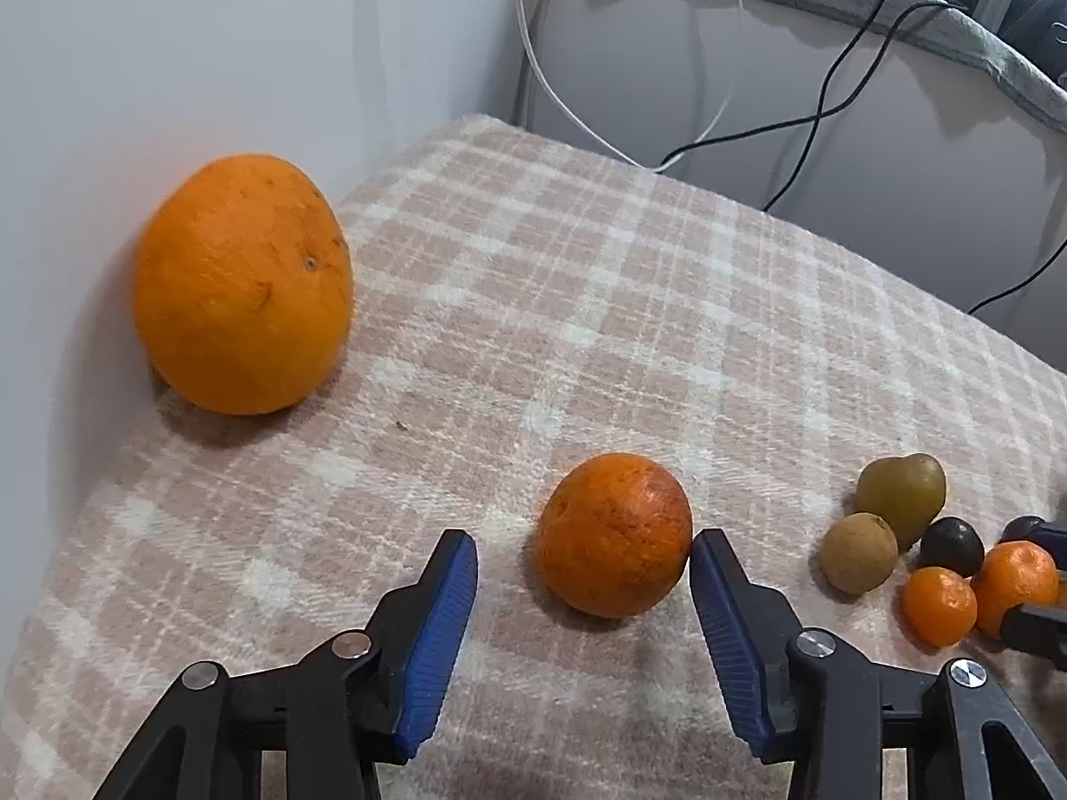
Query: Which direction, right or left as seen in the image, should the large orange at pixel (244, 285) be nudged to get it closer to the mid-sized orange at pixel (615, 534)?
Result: right
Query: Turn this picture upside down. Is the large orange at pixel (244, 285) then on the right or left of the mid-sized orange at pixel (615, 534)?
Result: right
